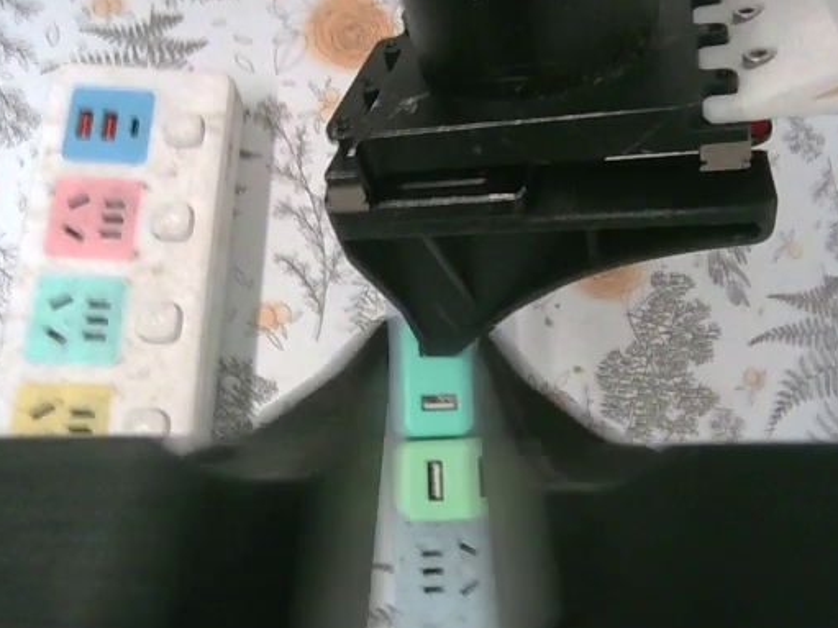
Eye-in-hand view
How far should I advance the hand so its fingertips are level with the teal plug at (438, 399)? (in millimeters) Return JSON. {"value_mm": 22}
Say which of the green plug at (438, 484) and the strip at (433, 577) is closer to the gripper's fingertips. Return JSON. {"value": "green plug"}
